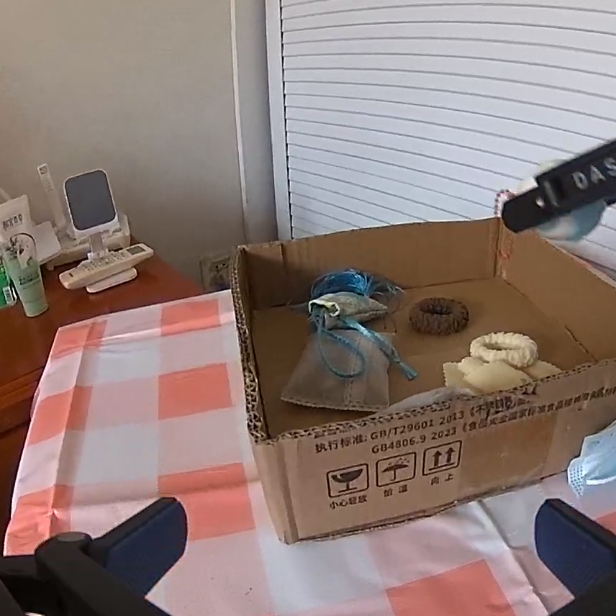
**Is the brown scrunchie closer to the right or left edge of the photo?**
right

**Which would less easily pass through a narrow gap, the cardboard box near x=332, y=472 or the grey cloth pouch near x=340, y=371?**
the cardboard box

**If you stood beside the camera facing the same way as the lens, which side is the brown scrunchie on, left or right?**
right

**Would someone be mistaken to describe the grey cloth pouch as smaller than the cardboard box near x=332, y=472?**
no

